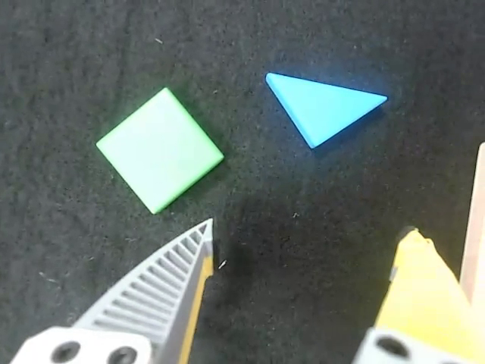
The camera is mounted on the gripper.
Swinging the camera right or left: which one points it more at the green square?
Answer:
Left.
The gripper is over the green square and must go to the cyan triangle. Which way across the image should it move, left or right?
Answer:
Right.
Would the cyan triangle be left of centre in a horizontally flipped copy of this image?
Answer:
Yes.
